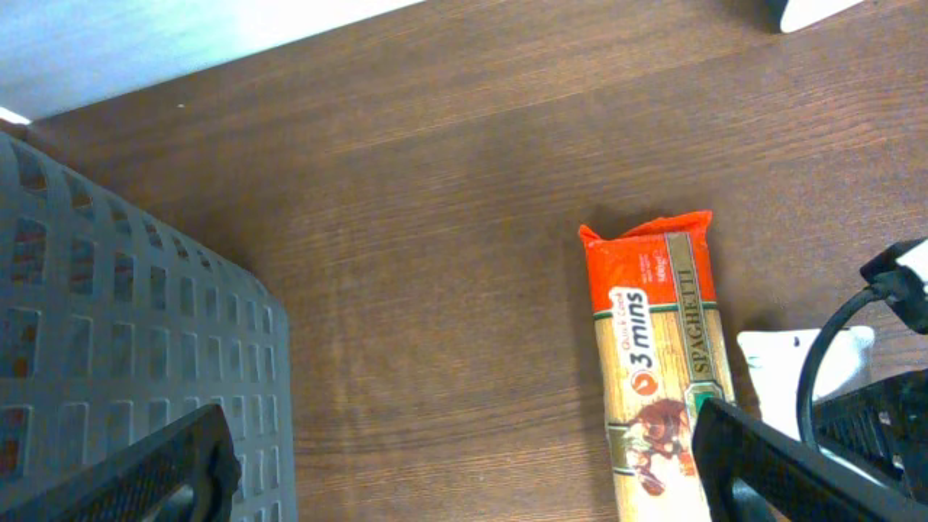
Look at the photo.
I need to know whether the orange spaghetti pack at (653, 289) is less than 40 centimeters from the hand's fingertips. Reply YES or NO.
YES.

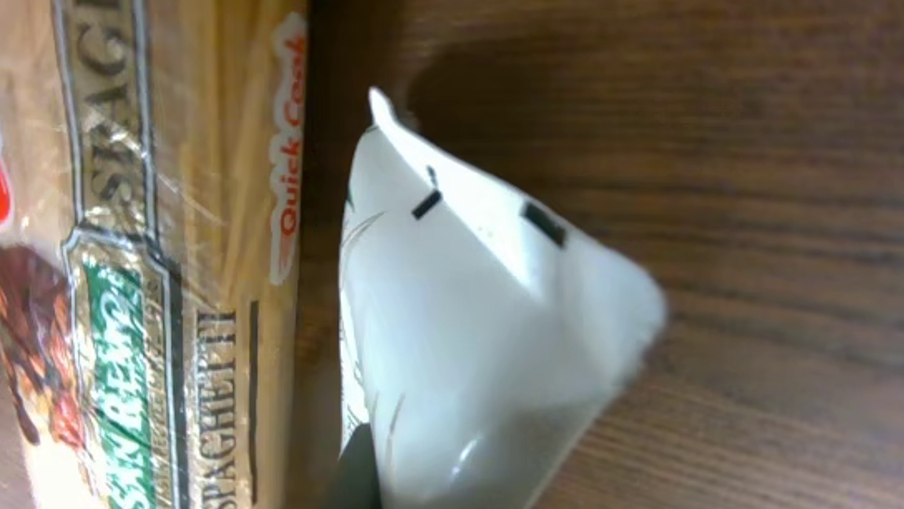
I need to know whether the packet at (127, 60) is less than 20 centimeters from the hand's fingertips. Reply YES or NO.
YES.

